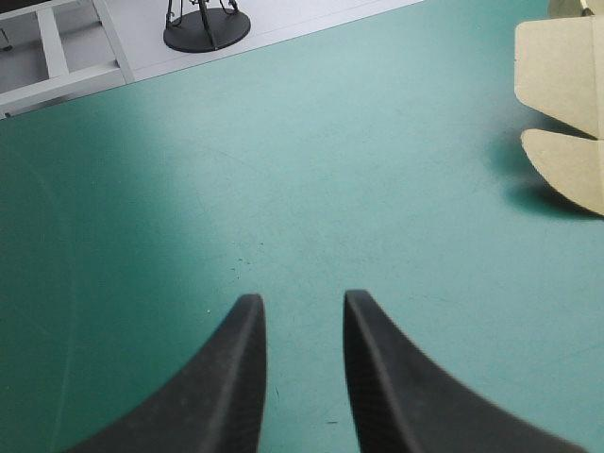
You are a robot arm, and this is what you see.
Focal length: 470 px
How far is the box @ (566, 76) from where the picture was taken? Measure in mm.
Roughly 506 millimeters.
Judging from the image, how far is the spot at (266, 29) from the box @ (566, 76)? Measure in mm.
Around 2011 millimeters.
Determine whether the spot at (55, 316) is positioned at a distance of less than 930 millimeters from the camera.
yes
